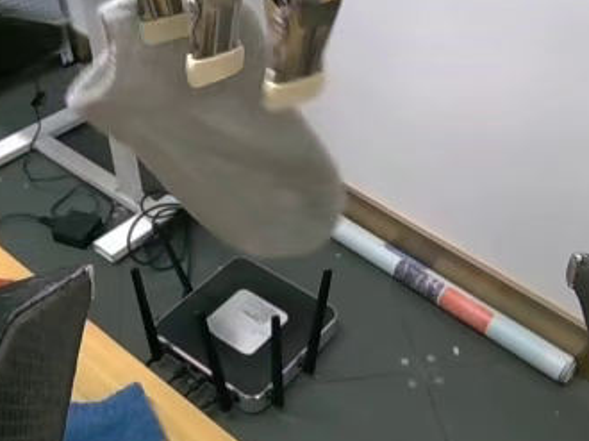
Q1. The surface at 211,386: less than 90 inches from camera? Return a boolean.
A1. True

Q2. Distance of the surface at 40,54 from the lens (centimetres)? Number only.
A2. 13.6

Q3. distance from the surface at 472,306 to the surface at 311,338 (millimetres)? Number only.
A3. 339

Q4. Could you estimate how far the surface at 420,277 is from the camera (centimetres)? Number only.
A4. 137.1

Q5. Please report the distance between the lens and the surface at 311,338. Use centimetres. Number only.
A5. 117.0

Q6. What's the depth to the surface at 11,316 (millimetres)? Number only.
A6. 78

